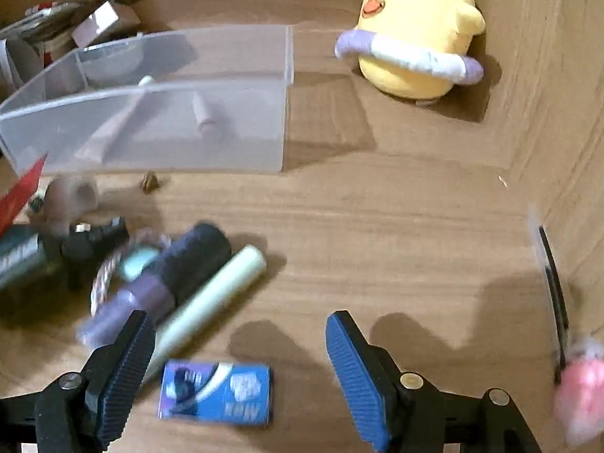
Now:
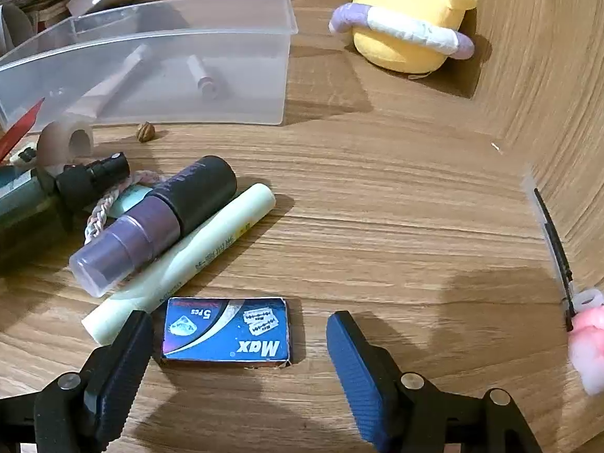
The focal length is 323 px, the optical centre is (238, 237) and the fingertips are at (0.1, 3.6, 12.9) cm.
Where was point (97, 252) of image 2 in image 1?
[100, 324]
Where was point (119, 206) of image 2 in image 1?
[122, 267]
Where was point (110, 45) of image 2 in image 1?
[110, 96]
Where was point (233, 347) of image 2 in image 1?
[220, 409]
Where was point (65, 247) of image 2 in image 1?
[74, 305]
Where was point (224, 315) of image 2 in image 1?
[213, 379]
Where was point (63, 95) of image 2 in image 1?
[70, 134]
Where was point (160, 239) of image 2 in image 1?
[157, 310]
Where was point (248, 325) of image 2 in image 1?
[234, 390]
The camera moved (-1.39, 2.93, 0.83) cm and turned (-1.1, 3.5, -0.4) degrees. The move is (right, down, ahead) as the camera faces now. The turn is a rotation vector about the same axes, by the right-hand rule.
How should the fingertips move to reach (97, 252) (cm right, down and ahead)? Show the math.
Match in image 1: (100, 324)
Lens distortion: too large to triangulate
Estimated depth: about 11.3 cm
Right of the camera: about -5.3 cm
Down from the camera: about 0.5 cm
From the fingertips = (right, down, depth) - fingertips = (-5.3, 0.5, 11.3) - (0.1, 3.6, 12.9) = (-5.4, -3.1, -1.6) cm
If I closed now, would that point be between the fingertips? no
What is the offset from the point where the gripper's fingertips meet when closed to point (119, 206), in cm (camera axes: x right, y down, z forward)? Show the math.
Match in image 1: (122, 267)
Lens distortion: small
Without the rotation = (122, 267) rotated by (1.1, -3.5, 0.4) degrees = (99, 261)
Shift in y = 261 - 206 = 55 px
Pixels from centre = 261 - 237 = 24 px
Depth = (focal length * move down - pixels from centre * move ahead) / shift = (323 * 2.93 - 24 * 0.83) / 55 = (946.39 - 19.92) / 55 = 926.47 / 55 = 16.8 cm
Right of the camera: about -6.5 cm
Down from the camera: about -1.7 cm
From the fingertips = (right, down, depth) - fingertips = (-6.5, -1.7, 16.8) - (0.1, 3.6, 12.9) = (-6.6, -5.3, 3.9) cm
If I closed now, would that point be between the fingertips? no
